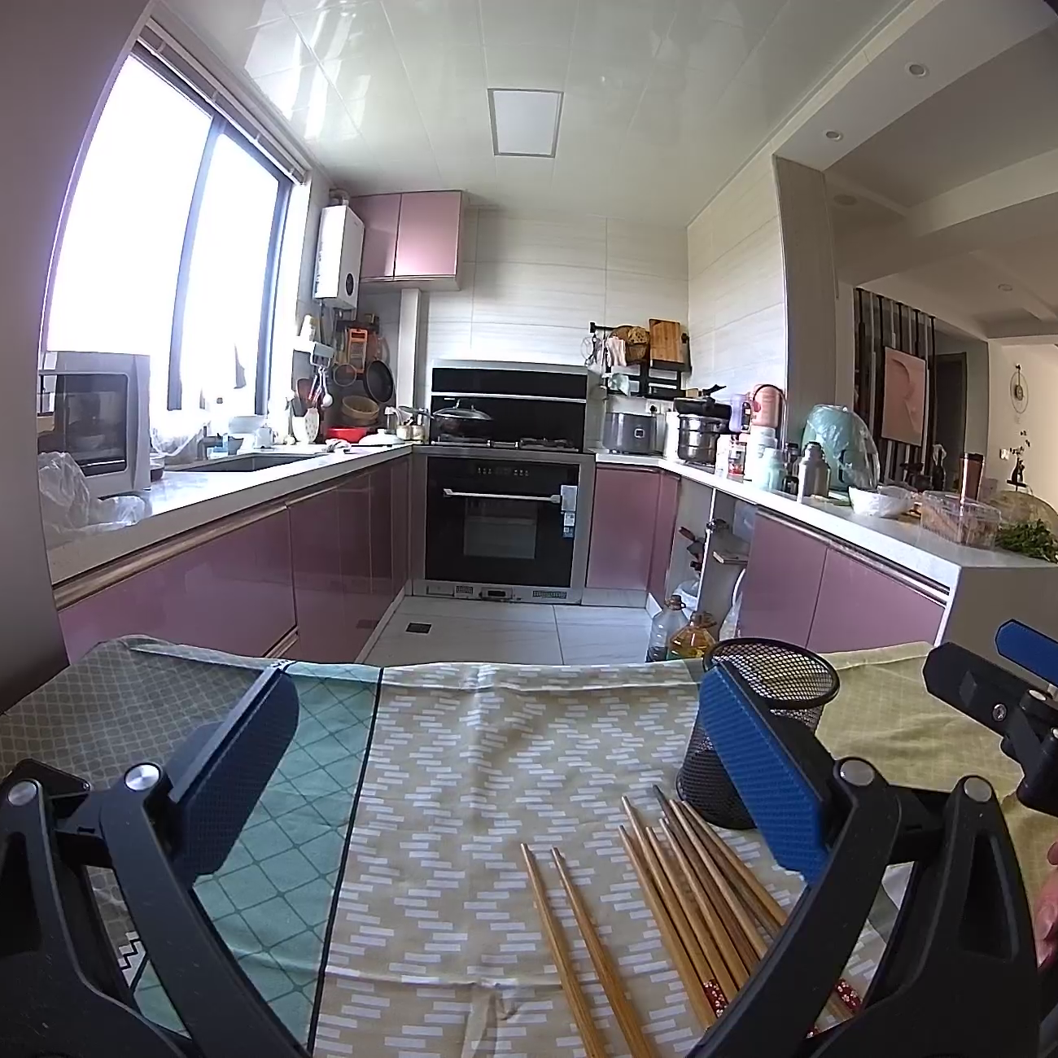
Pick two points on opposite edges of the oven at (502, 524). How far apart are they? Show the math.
Actual size ≈ 85.7 cm
Edge pixels: (415, 519), (589, 529)
Size in pixels = √((589 - 415)² + (529 - 519)²) = 174 px
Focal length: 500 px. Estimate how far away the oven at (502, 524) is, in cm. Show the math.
Distance = focal length × actual size / size in pixels = 500 × 85.7 / 174 = 246.3 cm
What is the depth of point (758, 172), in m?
1.559
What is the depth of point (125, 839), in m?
0.045
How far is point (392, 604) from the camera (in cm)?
228.2
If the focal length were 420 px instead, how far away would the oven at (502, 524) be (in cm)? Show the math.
Distance = focal length × actual size / size in pixels = 420 × 85.7 / 174 = 206.9 cm
